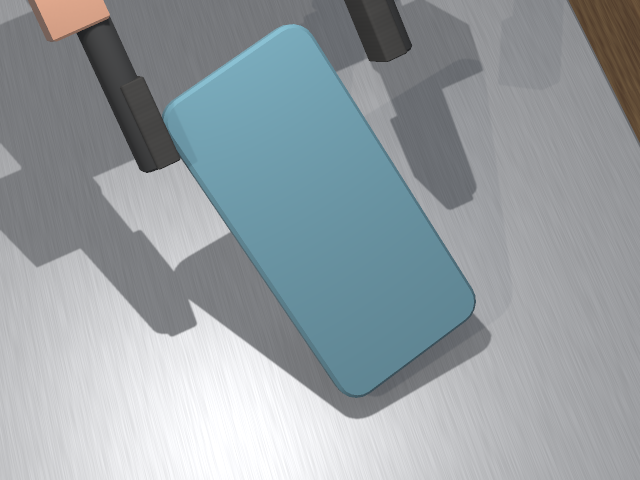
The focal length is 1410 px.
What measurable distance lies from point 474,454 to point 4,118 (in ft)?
0.926

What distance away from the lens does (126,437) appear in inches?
23.84

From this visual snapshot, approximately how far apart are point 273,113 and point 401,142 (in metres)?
0.126

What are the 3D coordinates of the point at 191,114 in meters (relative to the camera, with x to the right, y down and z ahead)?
(-0.051, -0.050, 0.565)

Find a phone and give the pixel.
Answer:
(320, 209)

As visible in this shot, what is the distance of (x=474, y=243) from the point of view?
2.154ft

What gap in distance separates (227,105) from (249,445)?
0.146 meters

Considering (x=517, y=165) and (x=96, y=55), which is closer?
(x=96, y=55)

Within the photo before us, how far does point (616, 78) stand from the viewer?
150.6cm

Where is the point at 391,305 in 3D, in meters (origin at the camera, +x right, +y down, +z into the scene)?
(0.030, 0.028, 0.600)

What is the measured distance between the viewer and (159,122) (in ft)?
1.818

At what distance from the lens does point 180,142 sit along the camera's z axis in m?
0.566

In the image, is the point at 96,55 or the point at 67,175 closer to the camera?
the point at 96,55

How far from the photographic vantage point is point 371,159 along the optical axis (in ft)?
1.933

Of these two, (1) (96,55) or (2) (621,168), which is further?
(2) (621,168)

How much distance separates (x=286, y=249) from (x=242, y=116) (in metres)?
0.058

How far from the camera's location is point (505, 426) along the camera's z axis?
60.9cm

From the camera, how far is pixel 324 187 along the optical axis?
585mm
